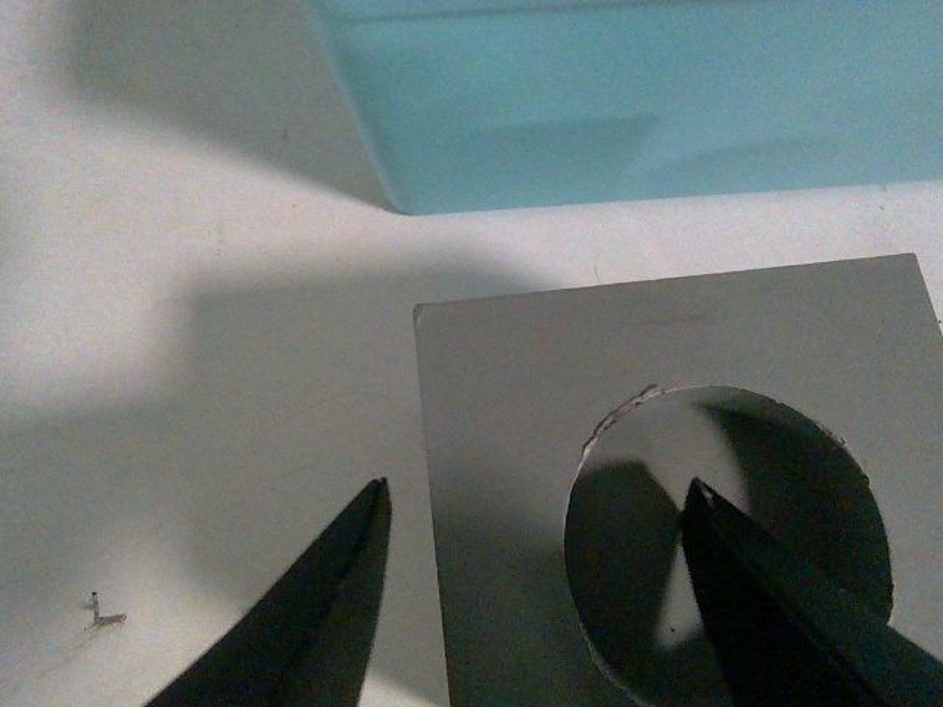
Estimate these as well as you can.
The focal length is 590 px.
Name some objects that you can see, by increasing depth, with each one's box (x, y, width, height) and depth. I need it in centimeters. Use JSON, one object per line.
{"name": "gray square board", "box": [416, 255, 527, 452], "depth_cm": 9.5}
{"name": "light blue plastic bin", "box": [304, 0, 639, 214], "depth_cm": 13.2}

